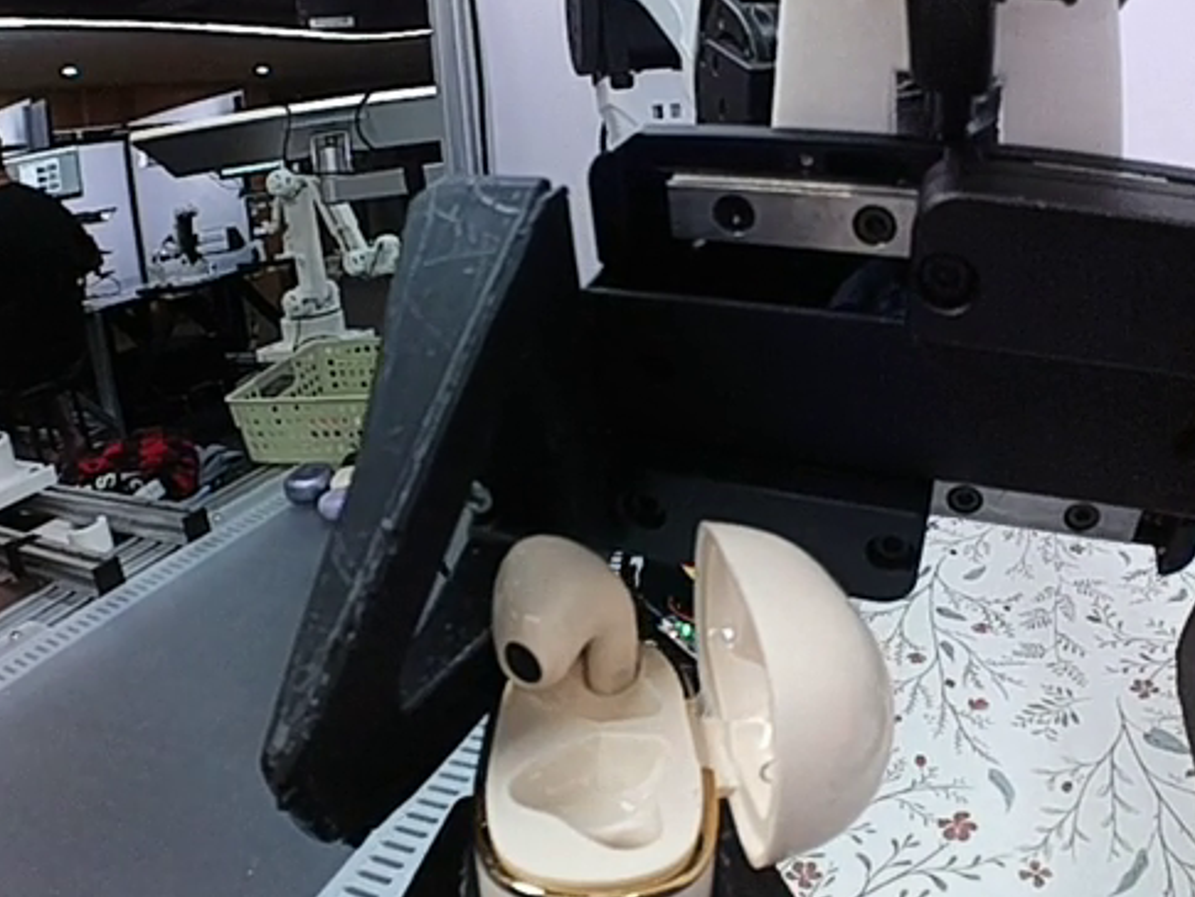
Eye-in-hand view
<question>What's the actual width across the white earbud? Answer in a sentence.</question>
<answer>It's about 0.016 meters across.</answer>
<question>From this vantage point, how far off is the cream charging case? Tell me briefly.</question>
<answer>0.075 meters or so.</answer>
